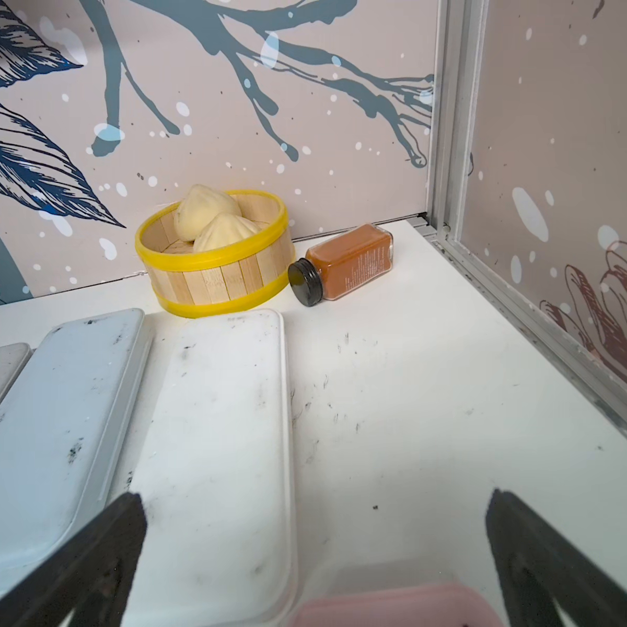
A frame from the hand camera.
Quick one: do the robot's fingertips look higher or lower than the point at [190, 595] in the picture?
Higher.
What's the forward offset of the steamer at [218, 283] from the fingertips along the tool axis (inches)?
Approximately 9.7in.
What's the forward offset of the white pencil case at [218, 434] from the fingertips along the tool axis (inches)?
Approximately 3.7in.
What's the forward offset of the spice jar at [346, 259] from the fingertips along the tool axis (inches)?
Approximately 10.2in.
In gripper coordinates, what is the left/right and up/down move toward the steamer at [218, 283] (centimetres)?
Left 9.6cm and down 4.1cm.
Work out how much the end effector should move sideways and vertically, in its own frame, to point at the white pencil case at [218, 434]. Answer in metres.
Left 0.060m and down 0.069m.
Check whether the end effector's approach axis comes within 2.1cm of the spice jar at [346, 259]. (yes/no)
No.
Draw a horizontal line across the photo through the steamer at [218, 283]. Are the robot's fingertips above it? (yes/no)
No.
